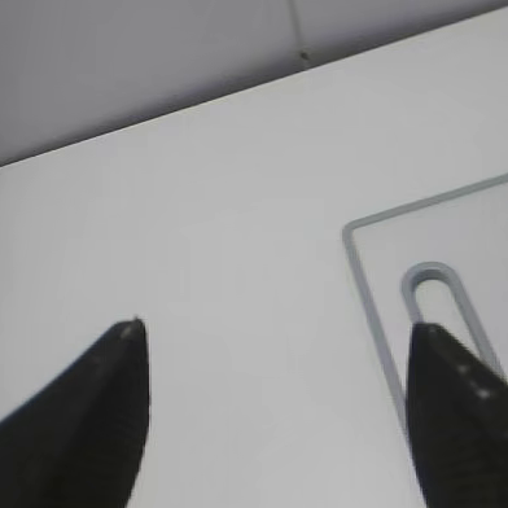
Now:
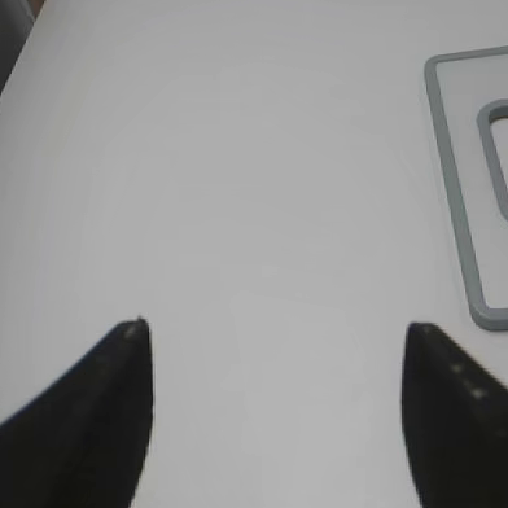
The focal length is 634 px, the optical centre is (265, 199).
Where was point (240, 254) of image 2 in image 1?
[192, 486]
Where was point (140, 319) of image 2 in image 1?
on the gripper
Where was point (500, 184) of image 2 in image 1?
hidden
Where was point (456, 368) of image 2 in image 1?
on the gripper
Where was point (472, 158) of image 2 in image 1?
[404, 333]
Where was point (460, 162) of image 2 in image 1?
[393, 339]
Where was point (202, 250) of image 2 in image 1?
[152, 488]
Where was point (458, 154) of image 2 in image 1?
[389, 331]
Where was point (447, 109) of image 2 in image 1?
[371, 279]
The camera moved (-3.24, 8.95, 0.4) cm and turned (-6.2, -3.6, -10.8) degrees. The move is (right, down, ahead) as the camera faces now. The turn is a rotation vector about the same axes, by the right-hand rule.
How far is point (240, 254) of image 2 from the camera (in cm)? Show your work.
Same point in image 1: (192, 486)
Lens distortion: small
Without the rotation = (192, 486) rotated by (6.2, 3.6, 10.8) degrees = (190, 392)
Shift in y = 392 - 254 = 138 px
Pixels from centre = 392 - 199 = 193 px
Depth = (focal length · move down - pixels from centre · move ahead) / shift = (634 · 8.95 - 193 · 0.4) / 138 = (5674.3 - 77.2) / 138 = 5597.1 / 138 = 40.6 cm
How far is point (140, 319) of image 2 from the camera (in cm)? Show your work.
Same point in image 1: it moves with the camera, so can't triangulate
Estimated depth ≈ 39.6 cm
